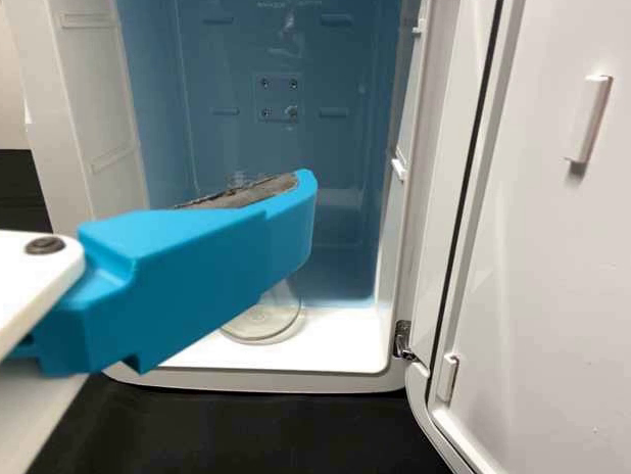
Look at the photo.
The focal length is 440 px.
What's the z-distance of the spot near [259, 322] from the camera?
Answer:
412 mm
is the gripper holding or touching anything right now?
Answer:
it's hard to be sure, but it doesn't clearly hold anything, and a clear round-based object sits just behind its finger.
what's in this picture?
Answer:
a blue gripper finger in front of an open white mini-fridge-like box with a blue interior and a clear round-based object inside.
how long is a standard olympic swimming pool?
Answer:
an olympic swimming pool is 50 metres long.
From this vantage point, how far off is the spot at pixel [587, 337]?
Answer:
200 mm
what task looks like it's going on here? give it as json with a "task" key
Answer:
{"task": "reaching into an open cabinet to pick up or place a clear item"}
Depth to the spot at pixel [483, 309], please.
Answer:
257 mm
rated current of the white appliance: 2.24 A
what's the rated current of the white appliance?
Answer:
the white appliance is rated at 2.24 A.
